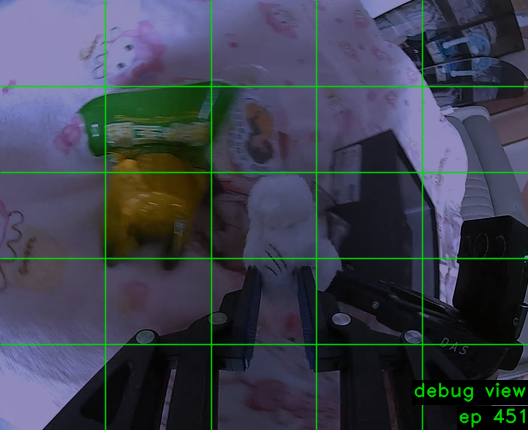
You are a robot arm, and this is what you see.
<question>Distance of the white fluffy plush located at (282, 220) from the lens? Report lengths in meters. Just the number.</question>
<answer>0.11</answer>
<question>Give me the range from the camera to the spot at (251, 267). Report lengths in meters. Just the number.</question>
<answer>0.12</answer>
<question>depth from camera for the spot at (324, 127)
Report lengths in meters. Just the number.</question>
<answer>0.34</answer>
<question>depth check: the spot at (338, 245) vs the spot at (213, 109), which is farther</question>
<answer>spot at (338, 245)</answer>
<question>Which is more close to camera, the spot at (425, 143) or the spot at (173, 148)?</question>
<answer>spot at (173, 148)</answer>
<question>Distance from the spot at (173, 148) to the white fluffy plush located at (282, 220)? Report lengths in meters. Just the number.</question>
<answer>0.09</answer>
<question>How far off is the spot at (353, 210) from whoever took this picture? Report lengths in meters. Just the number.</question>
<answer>0.30</answer>
